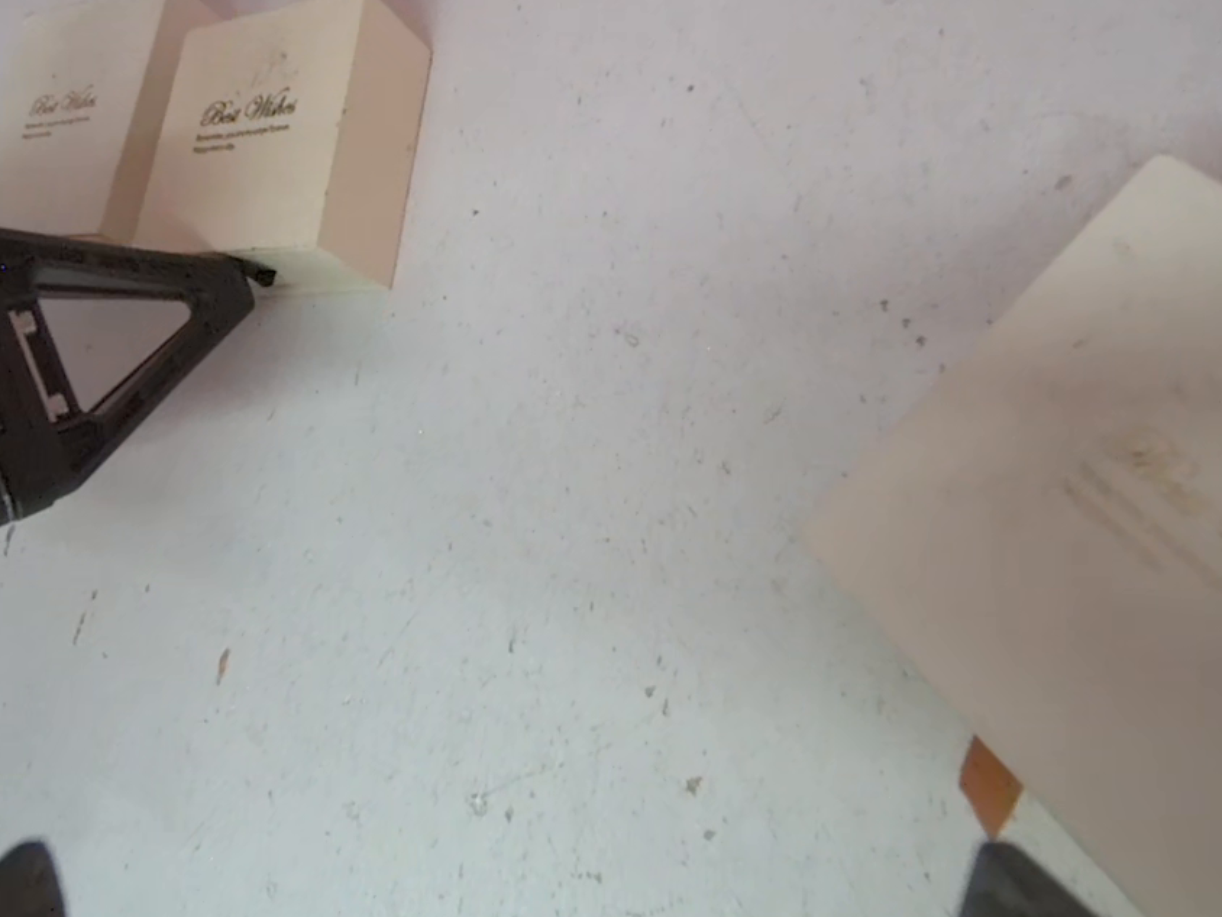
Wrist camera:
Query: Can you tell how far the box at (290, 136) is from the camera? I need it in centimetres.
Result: Approx. 29.5 centimetres.
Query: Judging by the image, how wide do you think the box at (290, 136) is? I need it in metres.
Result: Approx. 0.086 metres.
